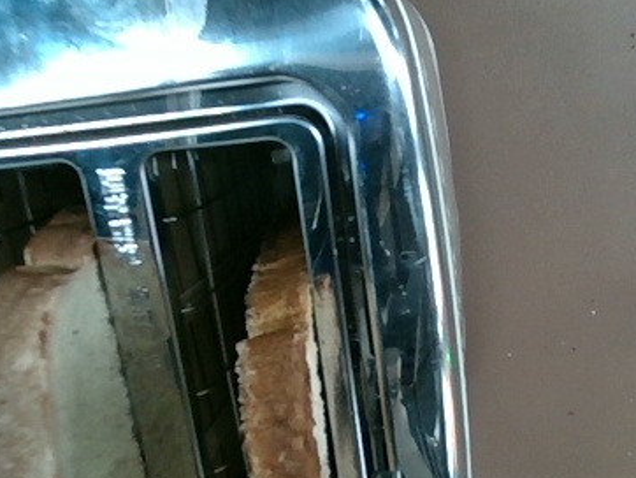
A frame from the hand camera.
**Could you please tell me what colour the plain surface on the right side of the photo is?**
The plain surface on the right is a dull brown.

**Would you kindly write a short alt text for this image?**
A close-up from above of a shiny metal toaster with slices of bread in its slots.

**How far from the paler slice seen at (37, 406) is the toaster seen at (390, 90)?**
3.9 inches.

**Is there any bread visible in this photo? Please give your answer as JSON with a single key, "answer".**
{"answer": "yes"}

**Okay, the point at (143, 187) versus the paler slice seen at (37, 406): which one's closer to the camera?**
The paler slice seen at (37, 406).

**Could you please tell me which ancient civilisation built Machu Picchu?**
The Inca

